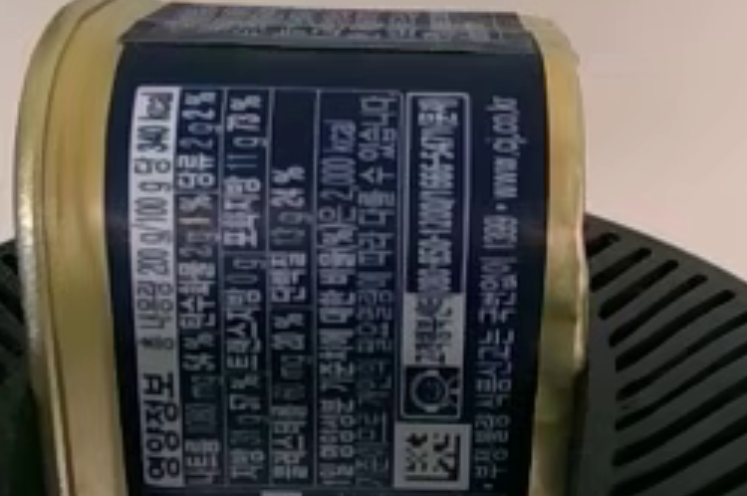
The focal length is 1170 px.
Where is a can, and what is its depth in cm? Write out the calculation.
Position in the image: (345, 458)
Edges: (47, 426), (573, 407)
Size in the image = sqrt((573 - 47)^2 + (426 - 407)^2) = 526 px
Real size: about 4.6 cm
Distance from the camera = focal length * real size / size in the image = 1170 * 4.6 / 526 = 10.2 cm
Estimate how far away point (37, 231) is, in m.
0.099
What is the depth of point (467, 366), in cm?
10.3
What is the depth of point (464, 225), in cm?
10.0
